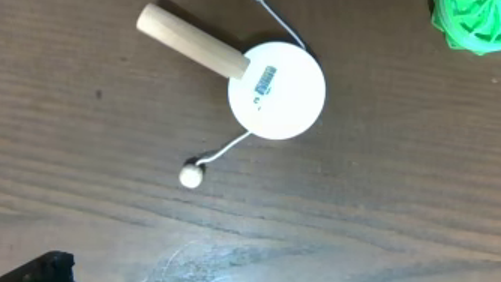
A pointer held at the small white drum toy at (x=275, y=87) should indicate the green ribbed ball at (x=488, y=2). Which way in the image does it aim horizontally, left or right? right
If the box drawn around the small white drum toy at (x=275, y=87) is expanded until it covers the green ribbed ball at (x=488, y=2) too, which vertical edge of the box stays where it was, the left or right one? left
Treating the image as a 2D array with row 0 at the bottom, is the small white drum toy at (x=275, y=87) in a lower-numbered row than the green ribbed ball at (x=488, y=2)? yes
